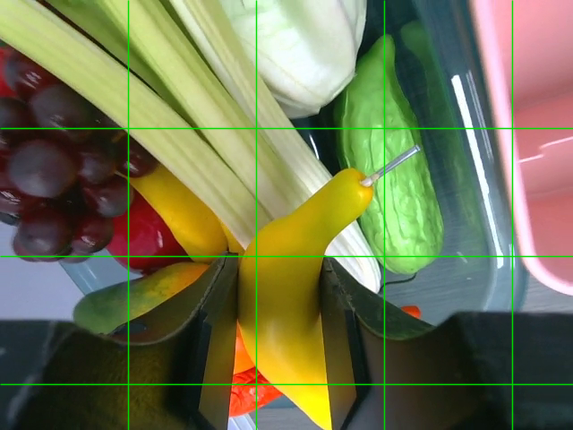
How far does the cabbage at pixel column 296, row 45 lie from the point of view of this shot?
5.5 inches

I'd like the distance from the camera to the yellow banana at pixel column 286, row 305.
4.8 inches

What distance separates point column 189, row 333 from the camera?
2.7 inches

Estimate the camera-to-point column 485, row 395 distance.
1.3 inches

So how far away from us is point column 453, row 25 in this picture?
4.8 inches

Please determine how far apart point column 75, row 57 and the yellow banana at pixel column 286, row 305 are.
4.0 inches

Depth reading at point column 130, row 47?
4.3 inches

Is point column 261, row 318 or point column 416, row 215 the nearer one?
point column 261, row 318

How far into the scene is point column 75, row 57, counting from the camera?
4.1 inches

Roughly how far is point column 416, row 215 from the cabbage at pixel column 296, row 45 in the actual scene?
4.1 inches

